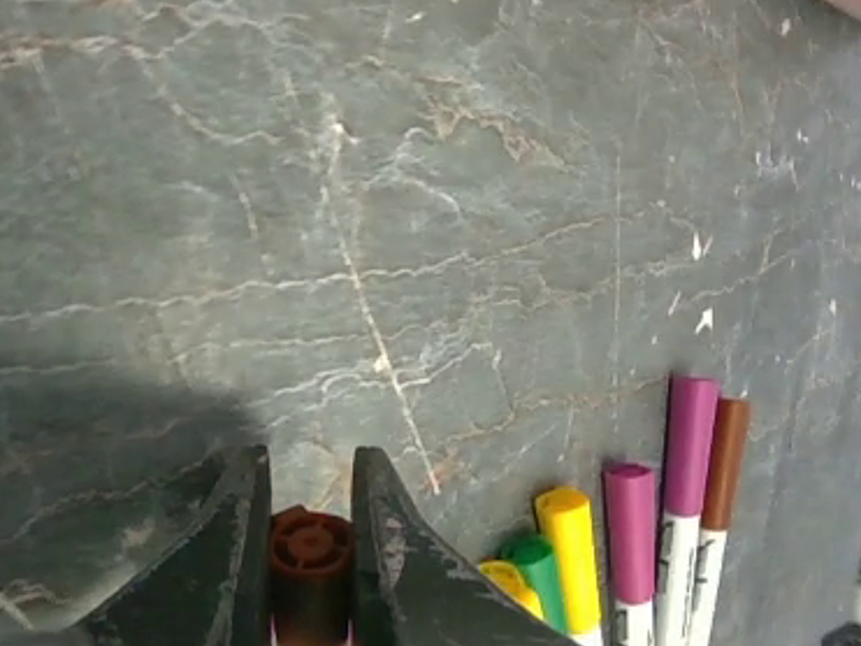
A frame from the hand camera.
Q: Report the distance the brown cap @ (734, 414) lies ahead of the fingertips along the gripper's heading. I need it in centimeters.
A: 7.5 centimeters
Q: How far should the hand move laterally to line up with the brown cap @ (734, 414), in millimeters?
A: Right: 124 millimeters
